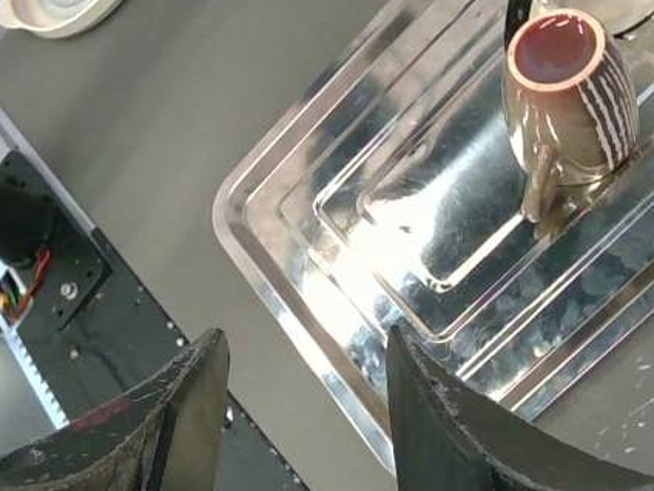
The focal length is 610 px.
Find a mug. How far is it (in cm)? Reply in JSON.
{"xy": [571, 101], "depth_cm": 26.6}
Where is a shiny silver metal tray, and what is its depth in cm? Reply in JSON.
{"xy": [369, 218], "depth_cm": 39.0}
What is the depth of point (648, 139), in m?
0.323
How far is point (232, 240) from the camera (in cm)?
42.7
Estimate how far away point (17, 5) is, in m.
0.620
